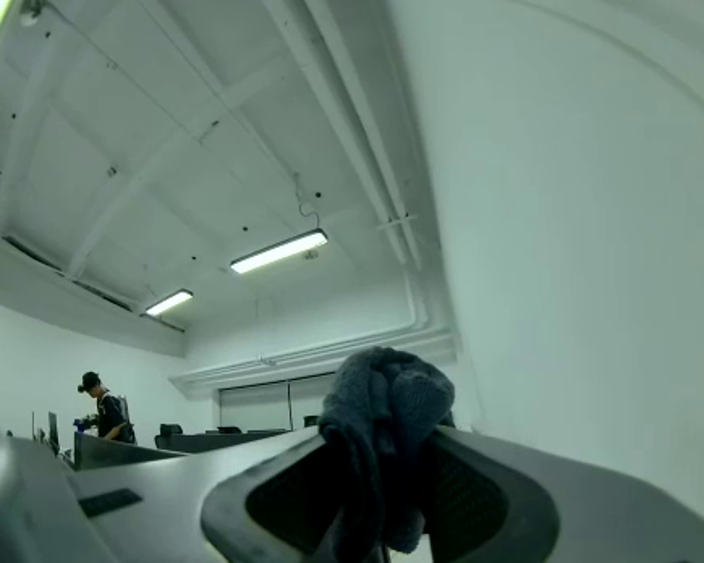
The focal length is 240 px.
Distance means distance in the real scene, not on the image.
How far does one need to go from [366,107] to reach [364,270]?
2.42 meters

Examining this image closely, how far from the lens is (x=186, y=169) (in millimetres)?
2153

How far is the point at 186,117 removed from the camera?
5.615ft

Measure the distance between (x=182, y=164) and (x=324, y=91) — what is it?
5.617ft

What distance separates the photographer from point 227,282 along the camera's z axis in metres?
3.78

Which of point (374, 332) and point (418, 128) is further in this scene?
point (374, 332)

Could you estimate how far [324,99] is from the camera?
51.04 inches

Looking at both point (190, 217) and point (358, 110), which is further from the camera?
point (190, 217)

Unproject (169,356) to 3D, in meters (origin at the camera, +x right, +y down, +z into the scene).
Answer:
(-3.717, 1.431, 4.292)

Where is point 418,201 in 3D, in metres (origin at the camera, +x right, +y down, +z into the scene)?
(0.715, -0.894, 2.574)

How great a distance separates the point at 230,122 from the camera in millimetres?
1850

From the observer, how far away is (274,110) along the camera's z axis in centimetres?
183.2

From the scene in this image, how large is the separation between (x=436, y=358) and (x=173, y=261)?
398.7 cm

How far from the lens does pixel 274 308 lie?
397.1 cm

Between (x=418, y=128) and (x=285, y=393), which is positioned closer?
(x=418, y=128)

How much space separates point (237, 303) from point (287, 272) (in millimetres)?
1323

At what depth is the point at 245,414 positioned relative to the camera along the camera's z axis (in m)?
3.98
